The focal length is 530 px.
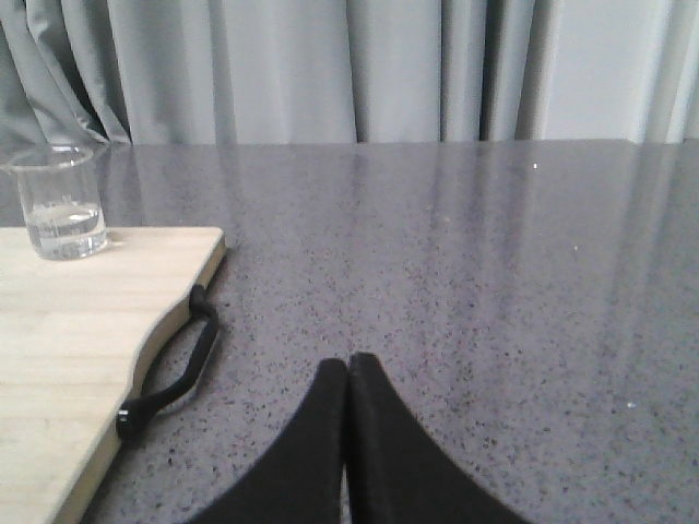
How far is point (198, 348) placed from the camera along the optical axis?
260 mm

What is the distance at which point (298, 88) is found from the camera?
677 millimetres

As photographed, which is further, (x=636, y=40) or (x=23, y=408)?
(x=636, y=40)

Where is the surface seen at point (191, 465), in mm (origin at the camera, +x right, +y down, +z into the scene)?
(-63, 84, 211)

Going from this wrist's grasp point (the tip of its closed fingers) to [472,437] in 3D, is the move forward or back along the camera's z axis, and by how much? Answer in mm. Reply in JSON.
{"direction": "forward", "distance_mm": 106}

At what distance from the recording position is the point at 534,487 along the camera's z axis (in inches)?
7.88

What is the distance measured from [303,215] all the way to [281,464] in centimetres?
39.5

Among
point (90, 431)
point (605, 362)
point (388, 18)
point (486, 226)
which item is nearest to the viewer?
point (90, 431)

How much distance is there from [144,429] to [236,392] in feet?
0.136

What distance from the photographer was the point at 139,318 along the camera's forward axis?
27.6cm

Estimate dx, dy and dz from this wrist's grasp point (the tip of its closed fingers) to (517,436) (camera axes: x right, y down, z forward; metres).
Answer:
(0.067, 0.046, 0.107)

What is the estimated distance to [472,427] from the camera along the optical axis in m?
0.228

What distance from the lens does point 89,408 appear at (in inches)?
8.42

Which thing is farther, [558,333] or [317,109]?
[317,109]

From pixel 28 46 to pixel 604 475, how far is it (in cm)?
72.9

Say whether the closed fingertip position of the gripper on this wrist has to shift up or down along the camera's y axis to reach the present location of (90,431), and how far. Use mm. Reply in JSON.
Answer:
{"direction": "down", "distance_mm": 36}

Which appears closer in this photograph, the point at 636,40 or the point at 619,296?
the point at 619,296

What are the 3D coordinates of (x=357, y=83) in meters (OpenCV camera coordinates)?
(0.005, -0.213, 0.685)

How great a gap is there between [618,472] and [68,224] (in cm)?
32.2

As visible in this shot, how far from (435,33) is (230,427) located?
21.75 inches

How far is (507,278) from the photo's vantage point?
0.353 metres

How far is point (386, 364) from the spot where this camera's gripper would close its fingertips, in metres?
0.154

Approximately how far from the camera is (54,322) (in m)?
0.273

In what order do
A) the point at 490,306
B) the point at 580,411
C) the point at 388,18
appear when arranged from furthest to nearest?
the point at 388,18, the point at 490,306, the point at 580,411

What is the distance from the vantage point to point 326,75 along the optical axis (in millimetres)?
669

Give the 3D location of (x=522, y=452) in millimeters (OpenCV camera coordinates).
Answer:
(68, 81, 216)

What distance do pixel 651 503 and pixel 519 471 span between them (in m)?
0.046
